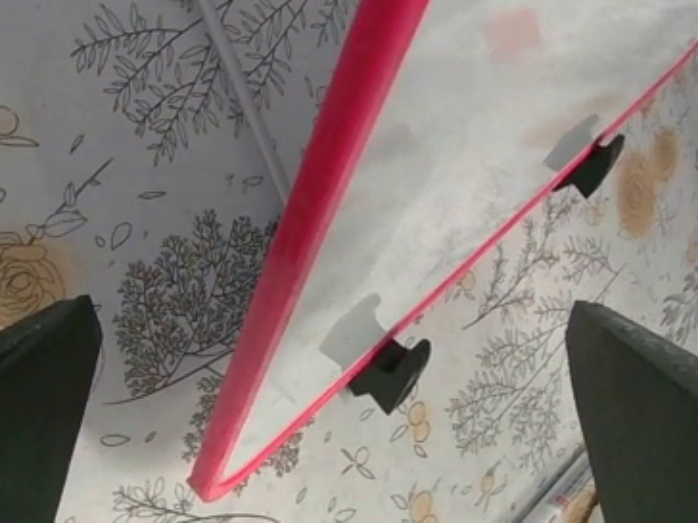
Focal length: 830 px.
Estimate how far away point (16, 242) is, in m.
0.21
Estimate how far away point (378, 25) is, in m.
0.09
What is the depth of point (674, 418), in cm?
10.0
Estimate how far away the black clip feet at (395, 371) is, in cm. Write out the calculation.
Actual size ≈ 2.6 cm
Opposite edges: (371, 397), (425, 339)
Size in the image = √((425 − 371)² + (397 − 339)²) = 79 px
Distance = focal length × actual size / size in the image = 830 × 2.6 / 79 = 27.3 cm
